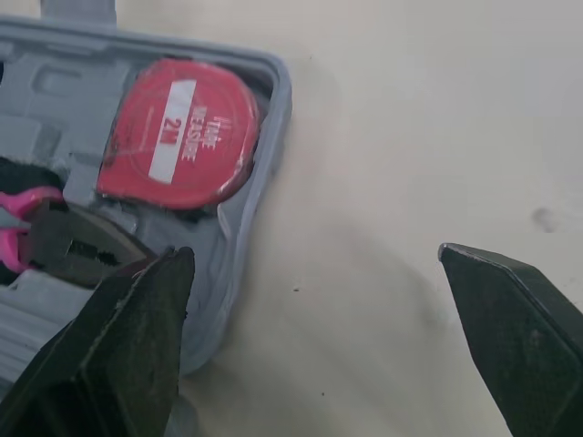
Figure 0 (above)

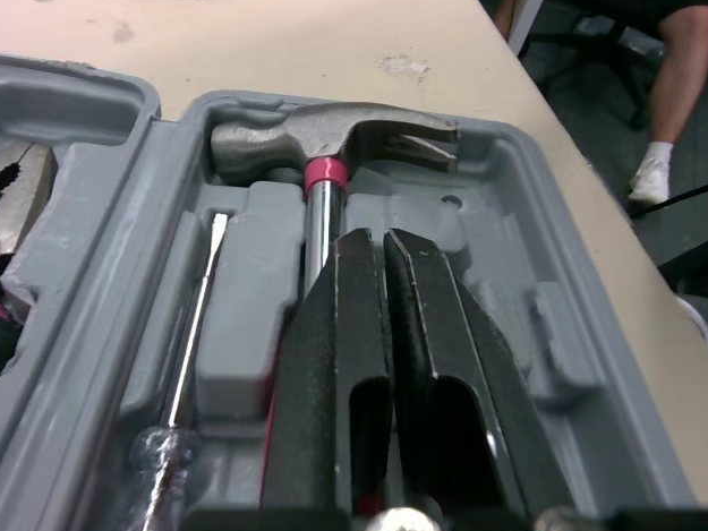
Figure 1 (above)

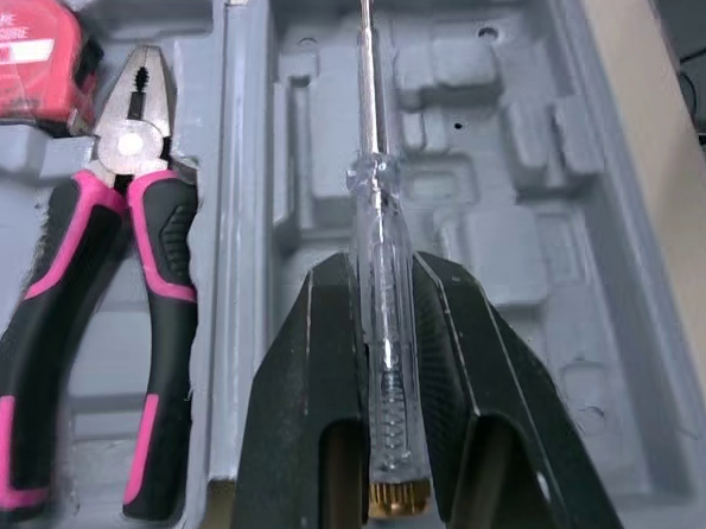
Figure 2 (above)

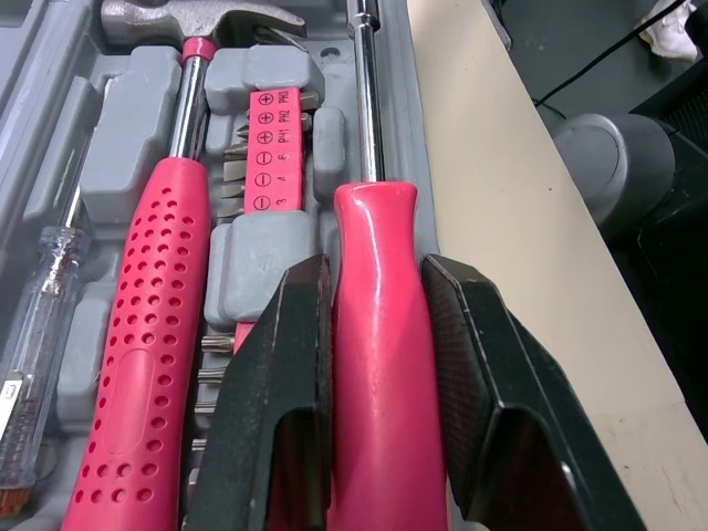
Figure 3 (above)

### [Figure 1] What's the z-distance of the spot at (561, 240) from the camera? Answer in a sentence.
Along the camera's viewing axis, the spot at (561, 240) is 12 cm out.

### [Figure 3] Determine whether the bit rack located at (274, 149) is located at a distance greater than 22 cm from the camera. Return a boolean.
false

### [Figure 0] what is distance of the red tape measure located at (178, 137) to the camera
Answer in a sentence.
The z-distance from the camera to the red tape measure located at (178, 137) is 13 cm.

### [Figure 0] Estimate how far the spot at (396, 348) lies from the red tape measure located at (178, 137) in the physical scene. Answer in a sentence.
Taking depth into account, the red tape measure located at (178, 137) and the spot at (396, 348) are 11 cm apart.

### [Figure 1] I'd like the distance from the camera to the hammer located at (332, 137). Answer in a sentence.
The distance between the lens and the hammer located at (332, 137) is 13 cm.

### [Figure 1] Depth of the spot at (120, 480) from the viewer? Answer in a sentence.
The distance between the lens and the spot at (120, 480) is 8 cm.

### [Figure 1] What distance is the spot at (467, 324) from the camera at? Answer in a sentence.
The range from the camera to the spot at (467, 324) is 7 cm.

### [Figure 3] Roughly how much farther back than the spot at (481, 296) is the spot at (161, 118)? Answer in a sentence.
From the viewpoint, the spot at (161, 118) is farther than the spot at (481, 296) by approximately 5 cm.

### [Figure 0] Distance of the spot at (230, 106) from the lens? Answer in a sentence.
Measured from the camera, the spot at (230, 106) is 13 cm away.

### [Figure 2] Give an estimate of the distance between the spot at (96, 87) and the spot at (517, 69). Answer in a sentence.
Measured in 3D, the distance from the spot at (96, 87) to the spot at (517, 69) is 15 cm.

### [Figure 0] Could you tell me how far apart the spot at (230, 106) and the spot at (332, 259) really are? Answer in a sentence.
A string stretched from the spot at (230, 106) to the spot at (332, 259) would measure 7 cm.

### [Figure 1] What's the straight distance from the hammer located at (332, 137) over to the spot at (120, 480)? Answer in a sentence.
The distance of the hammer located at (332, 137) from the spot at (120, 480) is about 10 cm.

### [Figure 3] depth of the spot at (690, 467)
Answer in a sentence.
The picture puts the spot at (690, 467) at a depth of 11 cm.

